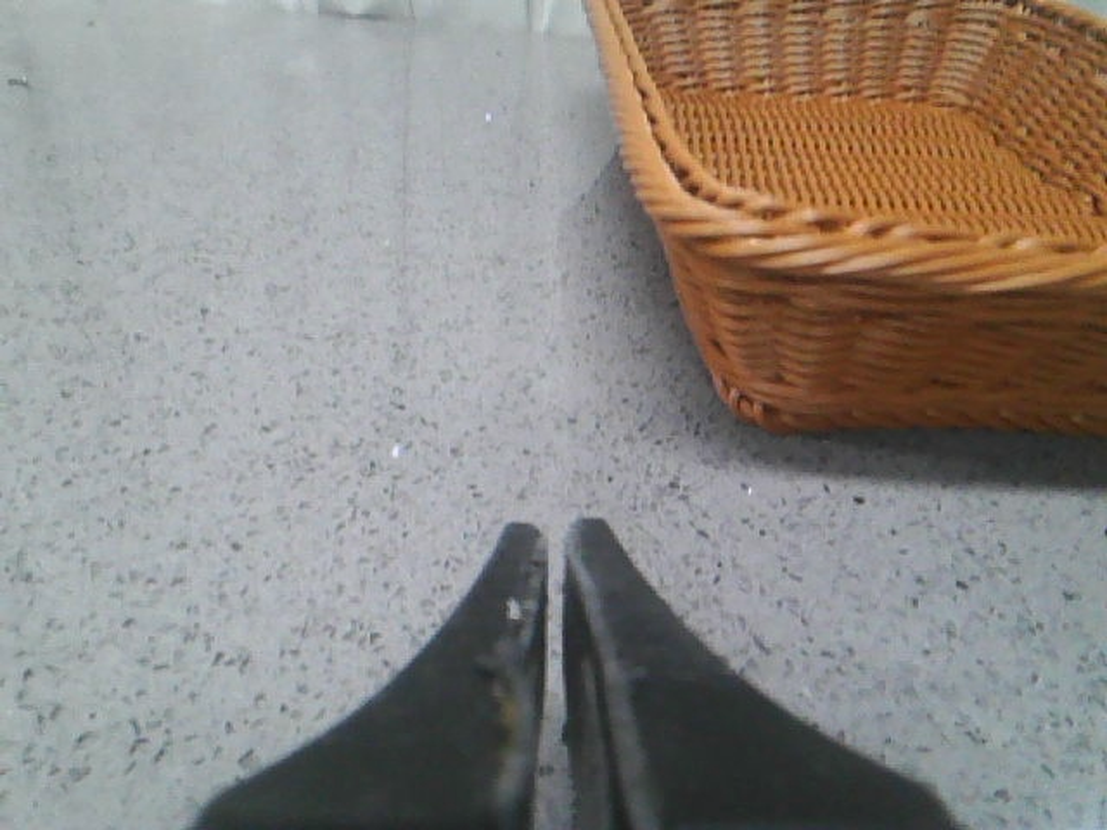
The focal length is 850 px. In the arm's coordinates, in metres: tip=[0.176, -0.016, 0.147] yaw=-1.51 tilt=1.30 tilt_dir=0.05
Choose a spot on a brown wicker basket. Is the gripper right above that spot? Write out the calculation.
Brown wicker basket: at (870, 177)
Spot straight below the gripper: (522, 794)
Offset right in the picture ≈ 0.141 m
Offset up in the picture ≈ 0.275 m
Picture right, in the arm's axes = (cos(yaw), sin(yaw)) = (cos(-1.51), sin(-1.51)) = (0.061, -0.998)
Picture up, in the arm's axes = (-sin(yaw), cos(yaw)) = (0.998, 0.061)
Move = offset right * picture right + offset up * picture up = 0.141 * (0.061, -0.998) + 0.275 * (0.998, 0.061) = (0.283, -0.124) m
Target = tip + move = (0.176, -0.016) + (0.283, -0.124) = (0.459, -0.140) m
Distance to move = sqrt(0.283^2 + (-0.124)^2) = 0.309 m
Lined up (within 0.02 m)? 0.309 >= 0.02, so no
